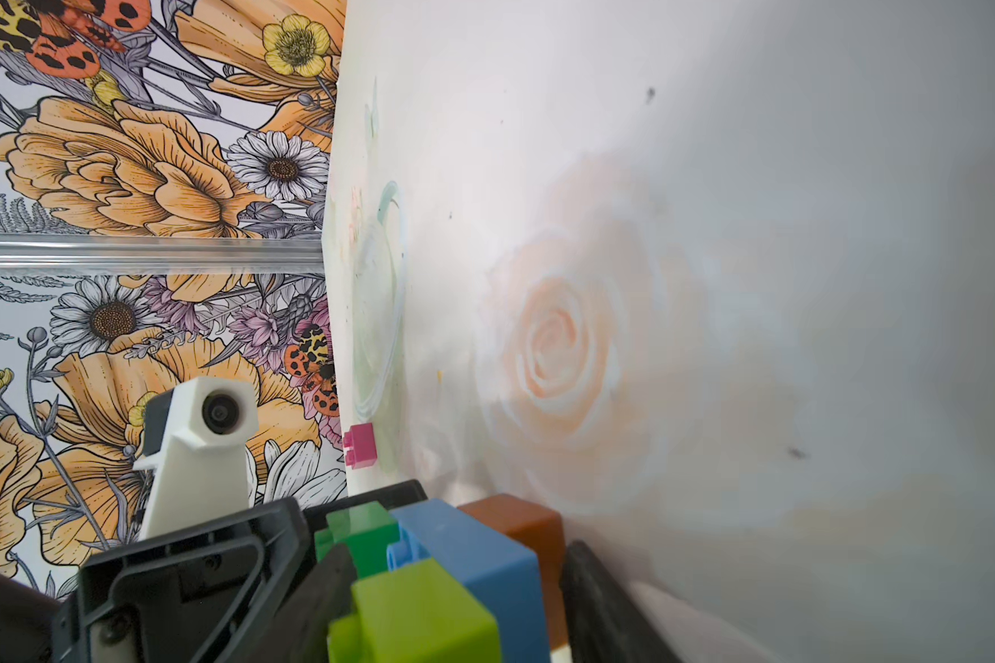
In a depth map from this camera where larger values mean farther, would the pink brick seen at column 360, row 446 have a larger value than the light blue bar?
yes
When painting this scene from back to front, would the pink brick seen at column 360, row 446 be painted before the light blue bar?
yes
